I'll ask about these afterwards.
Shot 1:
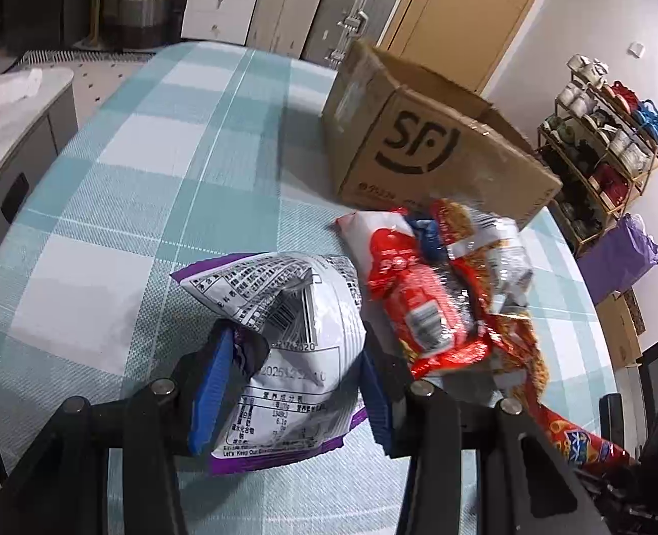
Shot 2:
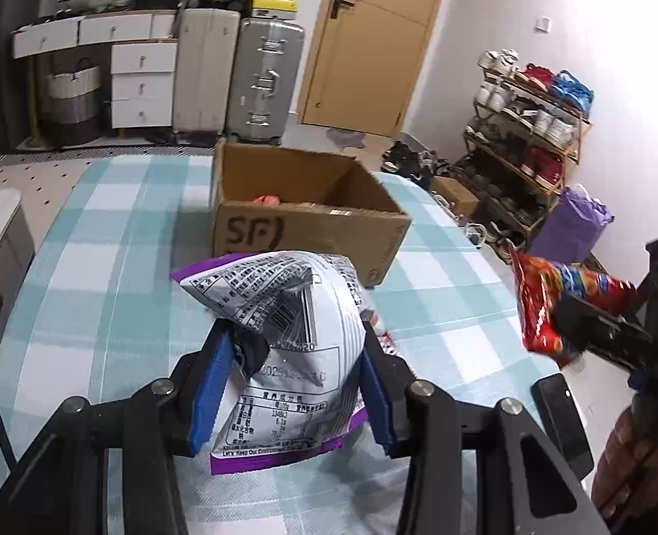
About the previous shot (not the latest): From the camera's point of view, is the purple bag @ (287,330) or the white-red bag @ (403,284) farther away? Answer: The white-red bag.
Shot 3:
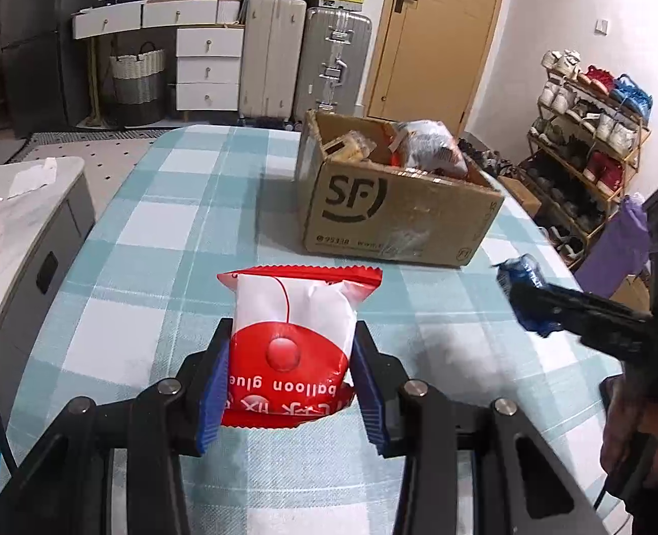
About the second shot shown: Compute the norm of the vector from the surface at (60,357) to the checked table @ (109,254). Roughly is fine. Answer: 6 in.
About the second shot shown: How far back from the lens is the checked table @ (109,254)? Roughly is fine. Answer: 12 in.
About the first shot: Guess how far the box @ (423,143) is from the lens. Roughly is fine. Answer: 8 in.
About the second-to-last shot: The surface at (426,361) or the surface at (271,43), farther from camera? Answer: The surface at (271,43).
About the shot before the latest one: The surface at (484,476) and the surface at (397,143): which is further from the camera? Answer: The surface at (397,143).
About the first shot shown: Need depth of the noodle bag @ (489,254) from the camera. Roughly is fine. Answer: 7 in.
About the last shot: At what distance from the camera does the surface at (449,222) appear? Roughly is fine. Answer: 11 in.
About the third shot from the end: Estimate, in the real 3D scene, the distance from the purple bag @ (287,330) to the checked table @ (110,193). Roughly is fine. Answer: 7 in.
